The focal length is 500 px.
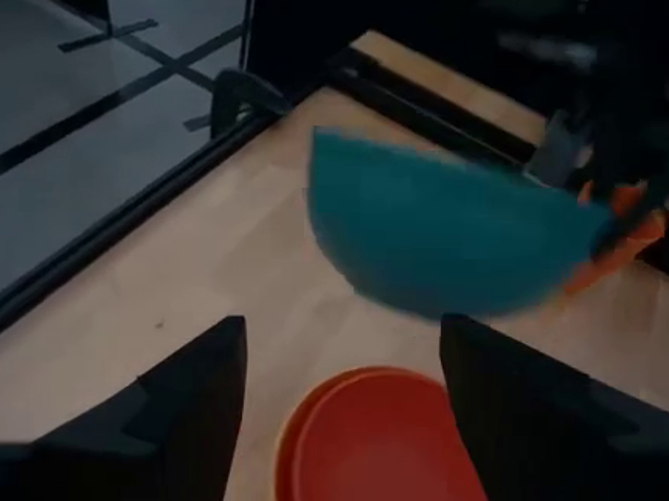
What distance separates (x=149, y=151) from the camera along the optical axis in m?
1.617

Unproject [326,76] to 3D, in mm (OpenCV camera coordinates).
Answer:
(-12, -237, 685)

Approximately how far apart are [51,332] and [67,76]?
1.704 m

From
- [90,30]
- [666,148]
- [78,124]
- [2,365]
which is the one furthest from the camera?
[90,30]

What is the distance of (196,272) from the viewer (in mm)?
460

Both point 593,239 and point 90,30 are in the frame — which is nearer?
point 593,239

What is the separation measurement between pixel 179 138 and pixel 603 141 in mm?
1621

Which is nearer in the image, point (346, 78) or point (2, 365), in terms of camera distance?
point (2, 365)

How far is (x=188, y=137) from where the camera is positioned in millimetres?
1698

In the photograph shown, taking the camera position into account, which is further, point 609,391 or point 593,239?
point 593,239

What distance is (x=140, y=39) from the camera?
1.994 metres

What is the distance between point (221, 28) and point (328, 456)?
87.32 inches

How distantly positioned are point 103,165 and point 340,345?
4.473 feet

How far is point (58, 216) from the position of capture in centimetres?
138.3

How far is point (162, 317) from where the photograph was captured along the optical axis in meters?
0.424

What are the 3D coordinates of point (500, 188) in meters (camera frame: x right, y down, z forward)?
(0.065, -0.025, 0.205)

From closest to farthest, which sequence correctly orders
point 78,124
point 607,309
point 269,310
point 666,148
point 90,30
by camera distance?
point 666,148 < point 269,310 < point 607,309 < point 78,124 < point 90,30

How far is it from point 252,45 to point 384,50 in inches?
33.35

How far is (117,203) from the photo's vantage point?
1.453 metres

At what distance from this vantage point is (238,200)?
1.729ft

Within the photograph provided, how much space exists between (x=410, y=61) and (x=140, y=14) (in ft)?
5.856

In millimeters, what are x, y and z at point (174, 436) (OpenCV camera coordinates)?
(-19, 22, 59)

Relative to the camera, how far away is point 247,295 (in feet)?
1.506
